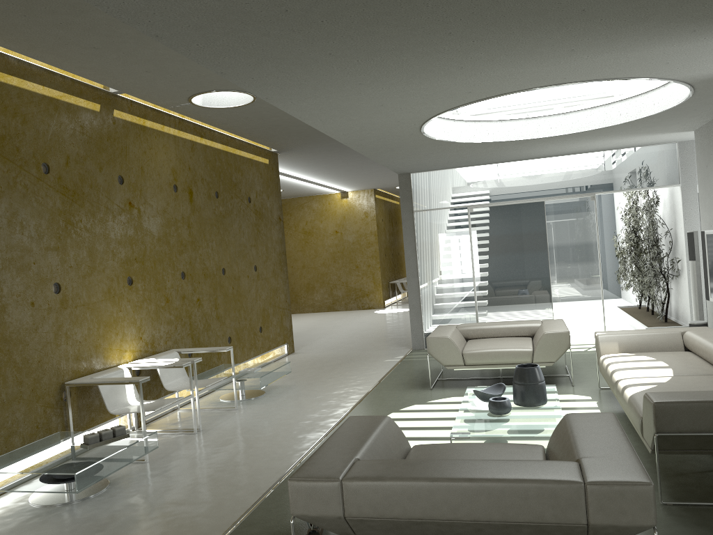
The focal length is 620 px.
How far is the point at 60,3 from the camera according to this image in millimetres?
3995

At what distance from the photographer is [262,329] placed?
9093mm

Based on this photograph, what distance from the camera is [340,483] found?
2629 millimetres

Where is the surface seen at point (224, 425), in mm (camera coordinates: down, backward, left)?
(1511, -5915, 1264)

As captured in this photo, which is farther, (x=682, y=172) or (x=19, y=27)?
(x=682, y=172)

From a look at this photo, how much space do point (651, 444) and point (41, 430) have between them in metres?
4.39

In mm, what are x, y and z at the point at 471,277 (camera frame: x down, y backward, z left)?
(151, -9230, -1723)

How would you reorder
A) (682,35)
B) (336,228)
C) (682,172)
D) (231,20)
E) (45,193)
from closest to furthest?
(231,20)
(682,35)
(45,193)
(682,172)
(336,228)

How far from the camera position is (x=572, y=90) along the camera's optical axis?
614 centimetres

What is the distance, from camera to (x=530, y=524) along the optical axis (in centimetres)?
244

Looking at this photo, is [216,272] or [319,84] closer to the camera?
[319,84]

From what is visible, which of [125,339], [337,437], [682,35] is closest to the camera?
[337,437]

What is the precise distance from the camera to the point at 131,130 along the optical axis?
6.34 m

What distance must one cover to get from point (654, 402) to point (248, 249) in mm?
6356

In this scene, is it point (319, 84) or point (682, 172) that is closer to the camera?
point (319, 84)

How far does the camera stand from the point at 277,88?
4.24 metres

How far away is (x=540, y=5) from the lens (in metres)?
3.13

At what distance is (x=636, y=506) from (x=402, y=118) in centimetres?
396

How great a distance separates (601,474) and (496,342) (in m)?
4.44

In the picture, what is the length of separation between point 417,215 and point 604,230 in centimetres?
701

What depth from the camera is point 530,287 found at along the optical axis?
8980mm

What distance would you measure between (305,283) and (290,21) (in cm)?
1455

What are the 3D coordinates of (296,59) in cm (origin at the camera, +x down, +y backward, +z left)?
(-123, -366, 35)
